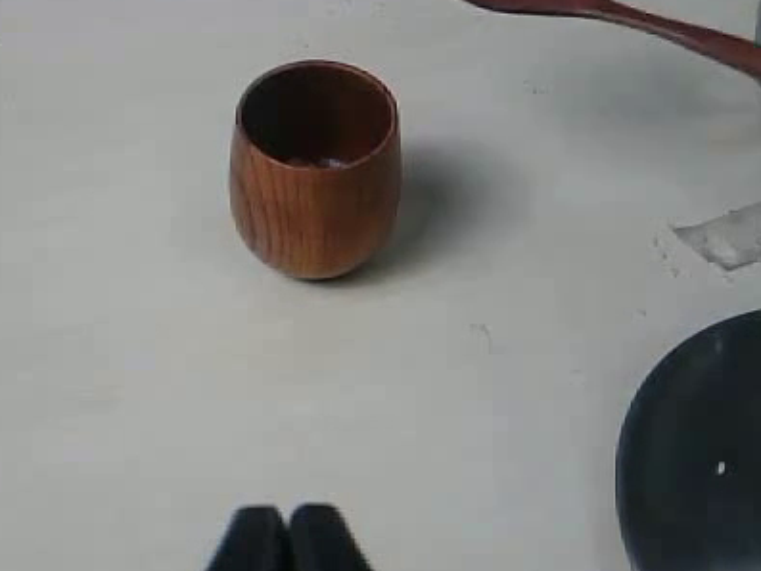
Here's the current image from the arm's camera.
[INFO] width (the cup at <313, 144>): 69mm
